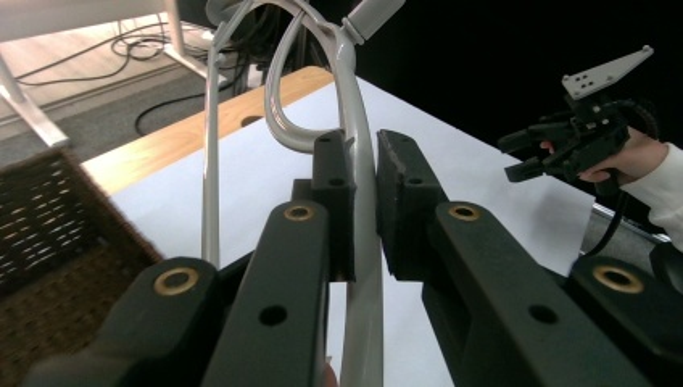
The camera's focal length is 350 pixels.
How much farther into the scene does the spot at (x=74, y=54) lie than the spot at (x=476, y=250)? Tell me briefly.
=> 175.6 cm more distance.
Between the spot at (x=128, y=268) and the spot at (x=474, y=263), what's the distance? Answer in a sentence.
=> My estimate is 38.6 cm.
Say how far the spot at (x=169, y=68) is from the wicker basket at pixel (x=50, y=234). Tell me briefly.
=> 182.0 cm
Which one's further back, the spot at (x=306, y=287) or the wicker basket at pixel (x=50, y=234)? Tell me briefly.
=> Probably the wicker basket at pixel (x=50, y=234).
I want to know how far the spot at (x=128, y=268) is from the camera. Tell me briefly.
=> Somewhere near 35.6 cm.
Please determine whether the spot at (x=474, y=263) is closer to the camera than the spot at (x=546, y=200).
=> yes
